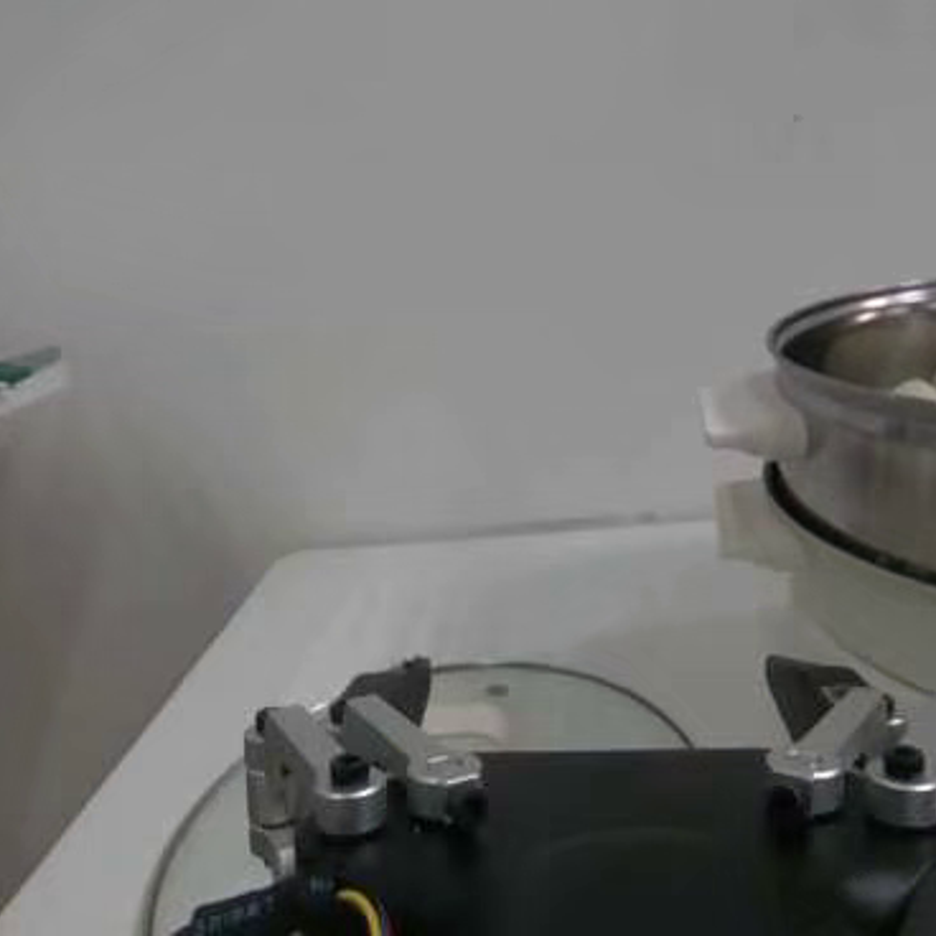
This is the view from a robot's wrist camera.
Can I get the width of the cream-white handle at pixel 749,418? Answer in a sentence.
Side to side, the width of the cream-white handle at pixel 749,418 is about 0.041 m.
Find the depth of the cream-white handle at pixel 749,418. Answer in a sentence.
The estimated depth of the cream-white handle at pixel 749,418 from the camera is 0.389 m.
